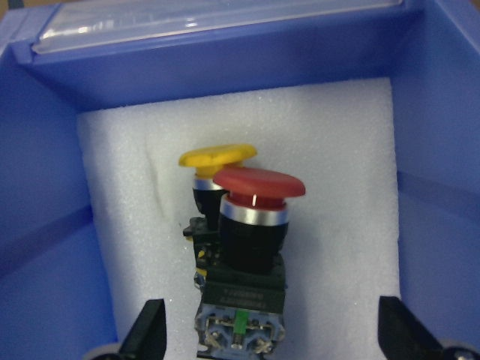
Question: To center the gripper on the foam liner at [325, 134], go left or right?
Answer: right

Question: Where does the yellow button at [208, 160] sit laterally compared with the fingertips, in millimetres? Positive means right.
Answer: -28

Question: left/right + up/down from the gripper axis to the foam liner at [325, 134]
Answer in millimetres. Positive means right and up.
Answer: 33, 79

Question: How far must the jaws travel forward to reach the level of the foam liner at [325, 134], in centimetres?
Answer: 3.7

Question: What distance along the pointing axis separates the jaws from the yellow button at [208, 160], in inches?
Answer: 0.2

